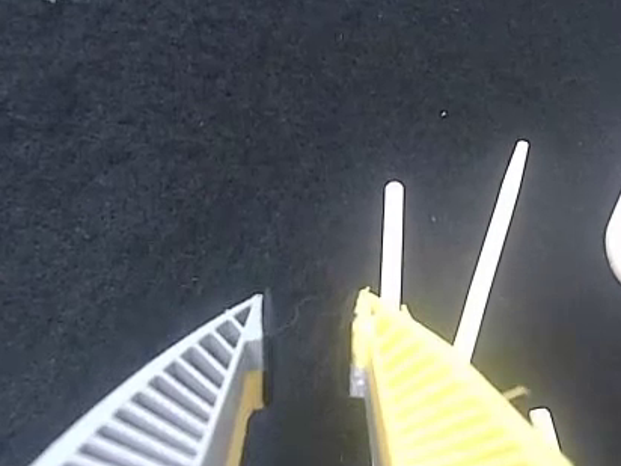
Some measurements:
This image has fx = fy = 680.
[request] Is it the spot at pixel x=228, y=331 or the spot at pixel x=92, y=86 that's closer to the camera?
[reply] spot at pixel x=228, y=331
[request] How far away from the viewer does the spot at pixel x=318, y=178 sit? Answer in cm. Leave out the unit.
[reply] 20.7
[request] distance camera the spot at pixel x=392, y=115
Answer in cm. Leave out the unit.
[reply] 22.4
